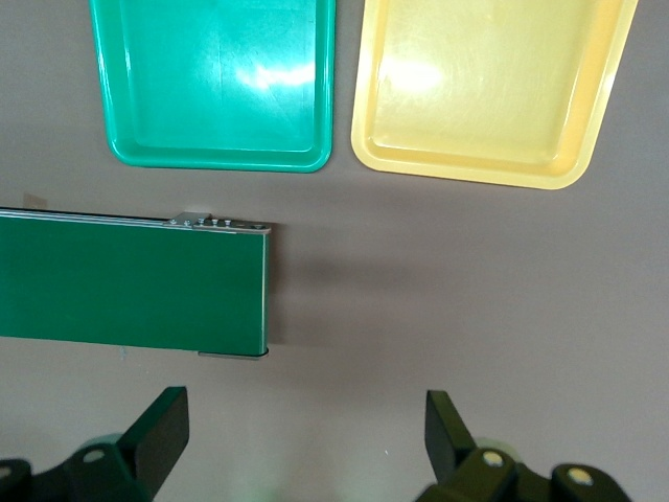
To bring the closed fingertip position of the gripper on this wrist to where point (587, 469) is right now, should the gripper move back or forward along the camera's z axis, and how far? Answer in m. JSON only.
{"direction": "back", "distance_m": 0.066}

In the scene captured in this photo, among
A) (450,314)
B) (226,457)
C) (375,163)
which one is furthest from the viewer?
(226,457)

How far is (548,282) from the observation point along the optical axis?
20.14 inches

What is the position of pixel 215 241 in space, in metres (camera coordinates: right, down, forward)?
(-0.132, -0.013, 0.439)

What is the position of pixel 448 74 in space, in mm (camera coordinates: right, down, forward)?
(122, -195, 441)

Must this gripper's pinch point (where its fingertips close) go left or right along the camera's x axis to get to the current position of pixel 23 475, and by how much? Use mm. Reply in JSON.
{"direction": "left", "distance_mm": 66}

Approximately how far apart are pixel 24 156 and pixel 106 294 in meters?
0.20

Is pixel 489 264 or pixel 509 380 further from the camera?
pixel 509 380

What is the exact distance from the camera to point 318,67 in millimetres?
437

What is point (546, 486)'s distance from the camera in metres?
0.10

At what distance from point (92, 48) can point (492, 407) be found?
679mm

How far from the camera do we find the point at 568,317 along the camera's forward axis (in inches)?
20.70

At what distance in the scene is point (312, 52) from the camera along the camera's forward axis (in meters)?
0.44

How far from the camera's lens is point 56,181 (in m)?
0.49

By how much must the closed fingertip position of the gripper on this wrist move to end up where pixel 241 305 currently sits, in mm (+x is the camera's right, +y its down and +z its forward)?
(-98, 1, 300)

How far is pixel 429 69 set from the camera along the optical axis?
1.444 feet

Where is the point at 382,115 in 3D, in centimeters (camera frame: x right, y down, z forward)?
(5.1, -15.5, 45.6)

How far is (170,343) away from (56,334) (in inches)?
5.32

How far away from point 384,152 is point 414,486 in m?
0.51

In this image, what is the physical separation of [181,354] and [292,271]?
0.20 meters

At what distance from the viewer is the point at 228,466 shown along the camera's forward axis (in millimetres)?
624

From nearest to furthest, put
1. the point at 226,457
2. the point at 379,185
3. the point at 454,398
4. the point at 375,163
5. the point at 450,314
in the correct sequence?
the point at 375,163
the point at 379,185
the point at 450,314
the point at 454,398
the point at 226,457

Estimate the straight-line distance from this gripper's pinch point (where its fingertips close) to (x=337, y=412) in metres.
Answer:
0.46

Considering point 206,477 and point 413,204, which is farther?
point 206,477

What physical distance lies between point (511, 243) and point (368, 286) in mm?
185

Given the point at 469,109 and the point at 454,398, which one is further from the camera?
the point at 454,398

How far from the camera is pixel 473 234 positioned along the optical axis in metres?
0.50
